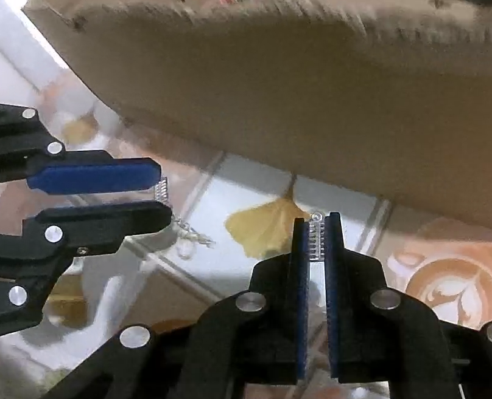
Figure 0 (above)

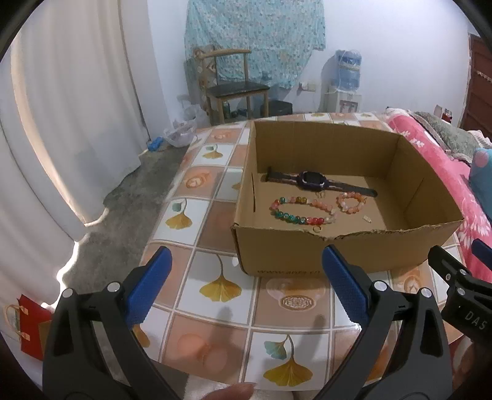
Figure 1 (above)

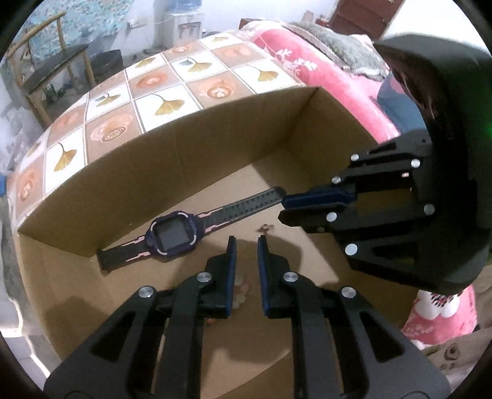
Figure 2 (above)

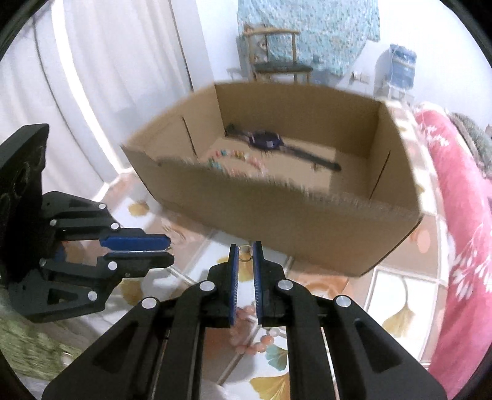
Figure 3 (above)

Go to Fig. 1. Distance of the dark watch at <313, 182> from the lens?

12.7 in.

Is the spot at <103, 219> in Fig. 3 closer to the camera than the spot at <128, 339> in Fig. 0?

No.

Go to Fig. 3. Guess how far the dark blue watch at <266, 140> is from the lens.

12.1 in.

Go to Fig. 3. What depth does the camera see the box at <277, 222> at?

5.9 in.

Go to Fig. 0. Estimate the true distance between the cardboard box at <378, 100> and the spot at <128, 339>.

3.5 in.

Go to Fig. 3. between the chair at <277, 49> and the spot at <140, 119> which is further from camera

The chair at <277, 49>.

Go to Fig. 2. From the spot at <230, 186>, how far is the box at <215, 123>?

3.8 in.

